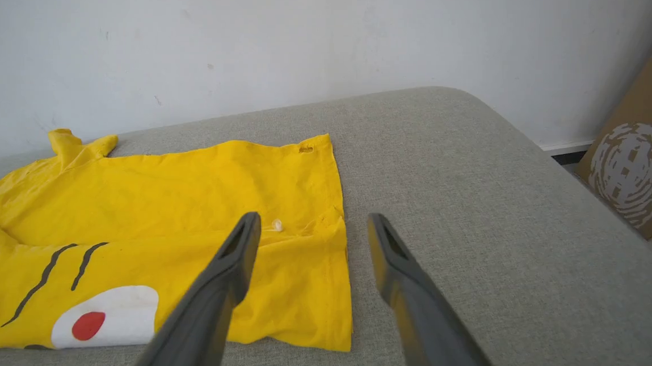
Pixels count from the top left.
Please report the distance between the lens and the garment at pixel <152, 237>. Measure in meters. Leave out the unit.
0.250
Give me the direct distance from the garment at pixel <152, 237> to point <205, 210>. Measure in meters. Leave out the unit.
0.052
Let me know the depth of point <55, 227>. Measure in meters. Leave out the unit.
0.268
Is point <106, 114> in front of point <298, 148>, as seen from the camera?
no
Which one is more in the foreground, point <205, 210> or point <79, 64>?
point <205, 210>
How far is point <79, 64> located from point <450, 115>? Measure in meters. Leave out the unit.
0.633
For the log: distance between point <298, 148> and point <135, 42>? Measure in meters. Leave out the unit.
0.382
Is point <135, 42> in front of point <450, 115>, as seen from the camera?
no
